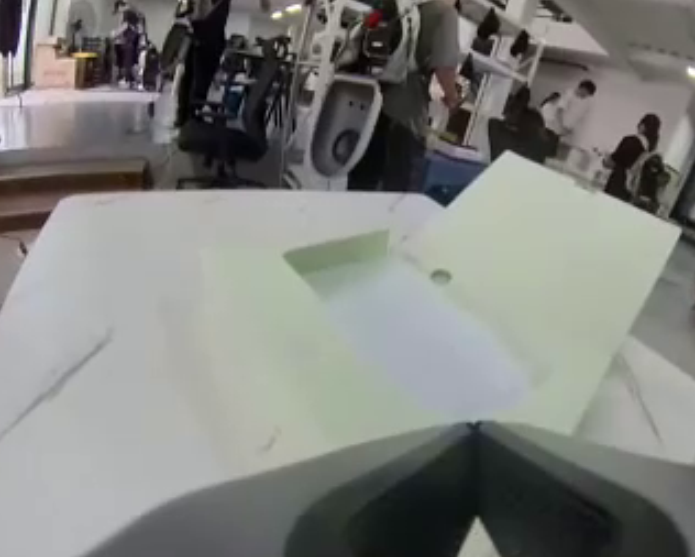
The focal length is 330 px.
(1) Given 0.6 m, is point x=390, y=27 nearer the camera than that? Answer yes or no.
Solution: No.
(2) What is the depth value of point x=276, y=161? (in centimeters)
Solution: 315.8 cm.
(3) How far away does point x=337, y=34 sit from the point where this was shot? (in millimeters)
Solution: 1937 mm.
